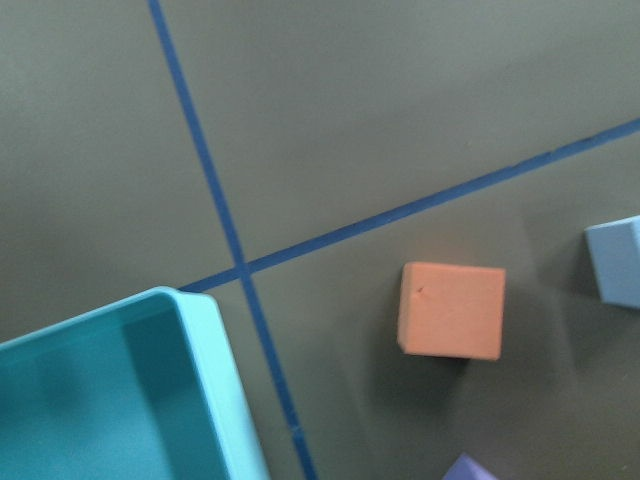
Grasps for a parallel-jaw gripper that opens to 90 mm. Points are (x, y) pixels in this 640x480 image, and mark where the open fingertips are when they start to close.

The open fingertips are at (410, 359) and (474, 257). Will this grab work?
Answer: Yes

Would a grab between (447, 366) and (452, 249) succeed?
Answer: Yes

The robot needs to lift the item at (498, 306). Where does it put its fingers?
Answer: [[389, 304], [504, 311]]

